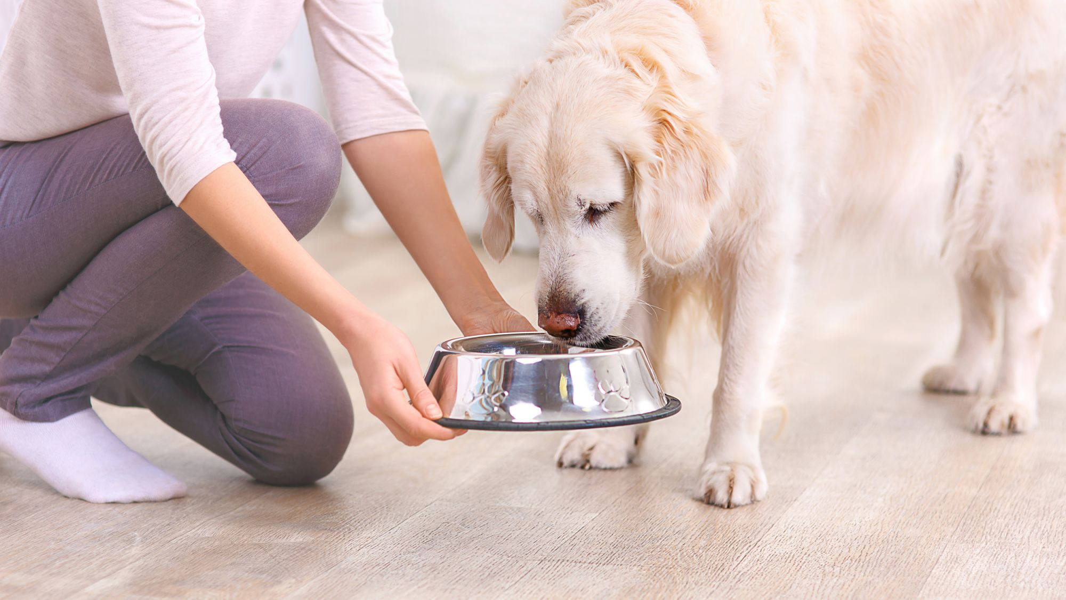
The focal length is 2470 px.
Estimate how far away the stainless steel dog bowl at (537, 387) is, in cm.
239.3
